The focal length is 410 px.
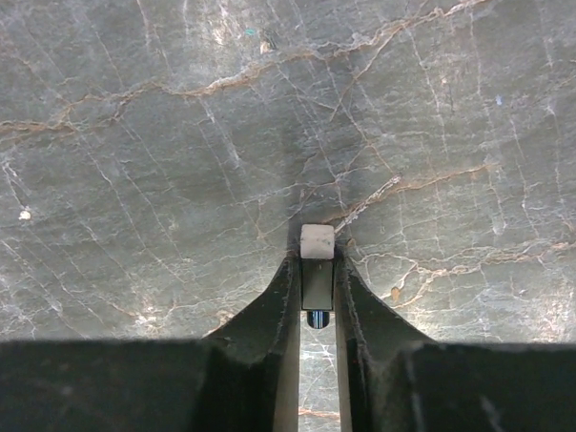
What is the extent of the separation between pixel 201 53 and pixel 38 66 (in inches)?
1.92

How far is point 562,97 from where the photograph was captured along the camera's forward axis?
113 mm

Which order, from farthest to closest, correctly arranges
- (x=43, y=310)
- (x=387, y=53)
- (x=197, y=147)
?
(x=43, y=310) → (x=197, y=147) → (x=387, y=53)

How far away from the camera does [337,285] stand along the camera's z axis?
11.7cm

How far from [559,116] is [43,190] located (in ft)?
0.55

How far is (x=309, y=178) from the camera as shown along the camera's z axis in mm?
135

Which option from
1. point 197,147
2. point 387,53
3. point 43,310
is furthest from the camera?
point 43,310

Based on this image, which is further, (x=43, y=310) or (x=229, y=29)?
(x=43, y=310)

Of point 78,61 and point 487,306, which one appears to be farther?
point 487,306

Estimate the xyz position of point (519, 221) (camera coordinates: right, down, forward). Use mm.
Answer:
(79, 2, 134)

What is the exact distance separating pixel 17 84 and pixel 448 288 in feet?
0.52

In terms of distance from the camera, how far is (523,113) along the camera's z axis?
0.12 metres

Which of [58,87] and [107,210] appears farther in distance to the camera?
[107,210]

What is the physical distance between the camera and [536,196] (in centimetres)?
12.9

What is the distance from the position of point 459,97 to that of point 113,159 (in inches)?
4.32

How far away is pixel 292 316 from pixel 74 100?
3.70 inches

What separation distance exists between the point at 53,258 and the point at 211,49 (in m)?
0.10

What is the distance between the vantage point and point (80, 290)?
17.0 cm

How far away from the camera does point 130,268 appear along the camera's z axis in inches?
6.35

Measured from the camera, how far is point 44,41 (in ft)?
0.40

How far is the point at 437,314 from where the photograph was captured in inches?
6.20

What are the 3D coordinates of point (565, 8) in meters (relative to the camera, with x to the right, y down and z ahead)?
(0.073, -0.055, 0.102)

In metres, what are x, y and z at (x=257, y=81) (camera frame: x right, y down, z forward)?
(-0.008, -0.039, 0.121)
